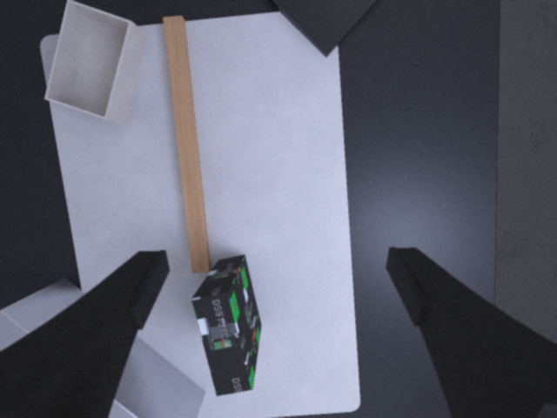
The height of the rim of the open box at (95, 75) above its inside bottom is 2.6 centimetres.
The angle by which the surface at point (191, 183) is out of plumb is 90°.
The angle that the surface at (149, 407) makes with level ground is 90°.
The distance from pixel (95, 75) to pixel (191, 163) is 10.8 centimetres.
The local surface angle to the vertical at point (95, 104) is 90°.
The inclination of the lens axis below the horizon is 83°.
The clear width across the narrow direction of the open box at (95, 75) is 4.5 centimetres.
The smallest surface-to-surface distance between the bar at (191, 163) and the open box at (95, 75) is 1.7 centimetres.
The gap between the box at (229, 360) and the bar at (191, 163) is 0.7 centimetres.
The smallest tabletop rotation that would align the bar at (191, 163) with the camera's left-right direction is 86°.
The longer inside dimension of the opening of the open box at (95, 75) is 7.1 centimetres.
